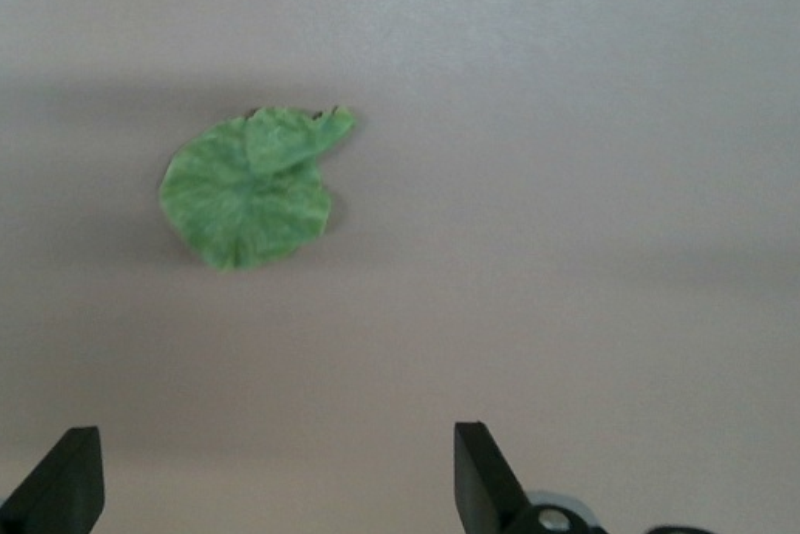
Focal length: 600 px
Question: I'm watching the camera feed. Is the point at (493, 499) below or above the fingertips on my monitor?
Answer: below

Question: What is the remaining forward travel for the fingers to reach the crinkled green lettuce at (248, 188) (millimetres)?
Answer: 257 mm

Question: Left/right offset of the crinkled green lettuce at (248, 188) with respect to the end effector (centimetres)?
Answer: left by 3.6 cm

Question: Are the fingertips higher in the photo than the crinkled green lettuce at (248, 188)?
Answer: no

